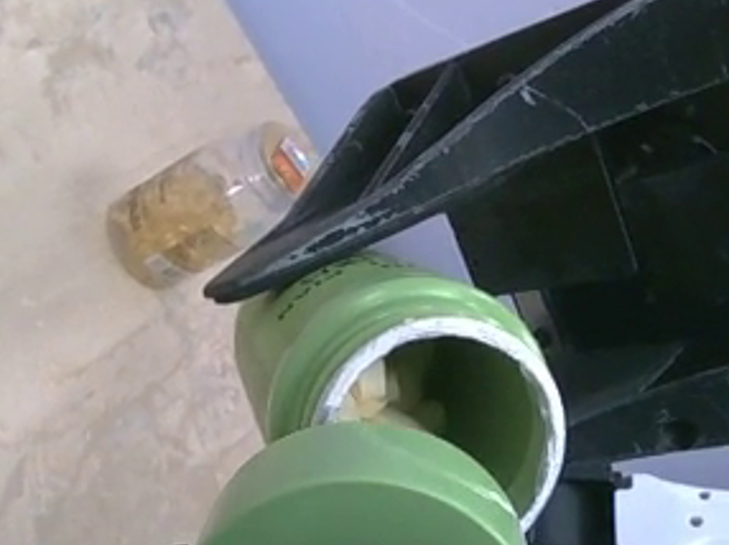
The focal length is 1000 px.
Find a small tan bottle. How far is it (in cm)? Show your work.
Location: (207, 207)
Edge pixels: (120, 261), (306, 145)
Size in pixels = sqrt((306 - 120)**2 + (261 - 145)**2) = 219 px
True size ~ 10.5 cm
Depth = focal length * true size / size in pixels = 1000 * 10.5 / 219 = 47.9 cm
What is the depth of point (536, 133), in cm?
19.5
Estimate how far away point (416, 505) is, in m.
0.127
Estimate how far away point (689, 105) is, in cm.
21.8
